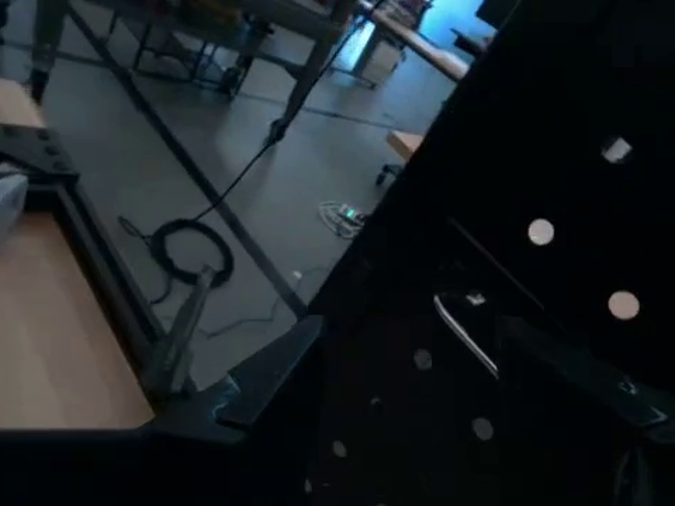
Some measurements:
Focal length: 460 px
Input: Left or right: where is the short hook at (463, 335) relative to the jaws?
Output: With respect to the fingers, the short hook at (463, 335) is located on the right.
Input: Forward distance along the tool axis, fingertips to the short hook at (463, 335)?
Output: Ignoring sideways offset, the short hook at (463, 335) is ahead of the fingertips along the gripper's pointing direction by 4.7 centimetres.
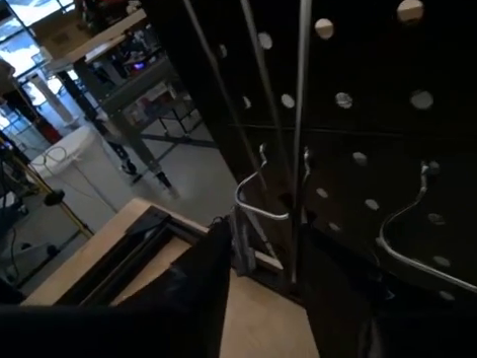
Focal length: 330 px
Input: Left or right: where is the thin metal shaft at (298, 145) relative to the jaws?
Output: With respect to the fingers, the thin metal shaft at (298, 145) is located on the right.
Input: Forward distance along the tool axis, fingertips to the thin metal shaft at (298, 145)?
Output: Ignoring sideways offset, the thin metal shaft at (298, 145) is ahead of the fingertips along the gripper's pointing direction by 7.4 centimetres.
